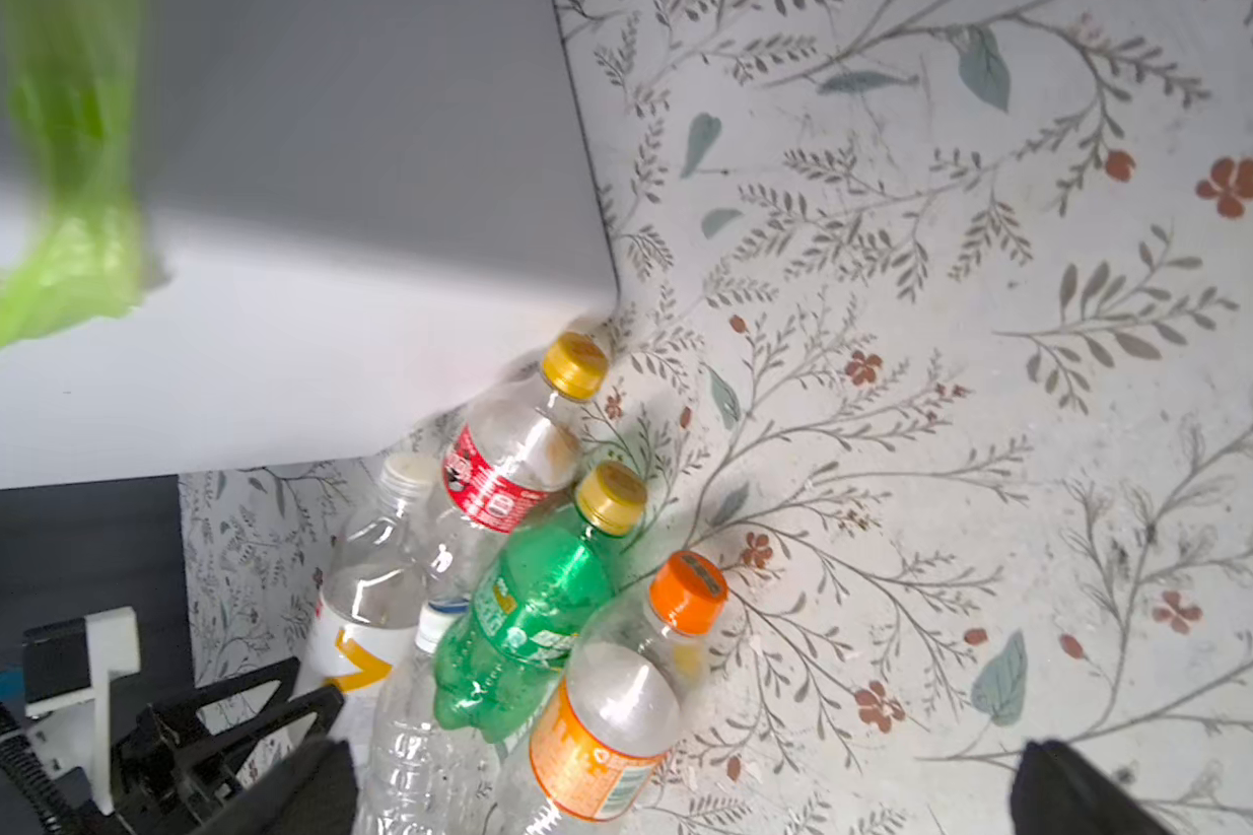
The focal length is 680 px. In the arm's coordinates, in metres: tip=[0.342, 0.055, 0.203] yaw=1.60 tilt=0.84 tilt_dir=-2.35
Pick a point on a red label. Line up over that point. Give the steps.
Red label: pixel (493, 501)
Where the gripper would land: (999, 580)
Error right in the picture ≈ -0.219 m
Error up in the picture ≈ 0.023 m
Picture right, in the arm's axes = (cos(yaw), sin(yaw)) = (cos(1.60), sin(1.60)) = (-0.029, 1.000)
Picture up, in the arm's axes = (-sin(yaw), cos(yaw)) = (-1.000, -0.029)
Move = error right * picture right + error up * picture up = -0.219 * (-0.029, 1.000) + 0.023 * (-1.000, -0.029) = (-0.017, -0.220) m
New position = tip + move = (0.342, 0.055) + (-0.017, -0.220) = (0.325, -0.165) m
Distance to move = sqrt((-0.017)^2 + (-0.220)^2) = 0.221 m
Lined up before moving (within 0.02 m)? 0.221 >= 0.02, so no
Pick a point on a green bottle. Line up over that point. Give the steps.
Green bottle: pixel (548, 586)
Where the gripper would land: (999, 580)
Error right in the picture ≈ -0.180 m
Error up in the picture ≈ -0.012 m
Picture right, in the arm's axes = (cos(yaw), sin(yaw)) = (cos(1.60), sin(1.60)) = (-0.029, 1.000)
Picture up, in the arm's axes = (-sin(yaw), cos(yaw)) = (-1.000, -0.029)
Move = error right * picture right + error up * picture up = -0.180 * (-0.029, 1.000) + (-0.012) * (-1.000, -0.029) = (0.017, -0.180) m
New position = tip + move = (0.342, 0.055) + (0.017, -0.180) = (0.359, -0.125) m
Distance to move = sqrt(0.017^2 + (-0.180)^2) = 0.181 m
Lined up before moving (within 0.02 m)? 0.181 >= 0.02, so no
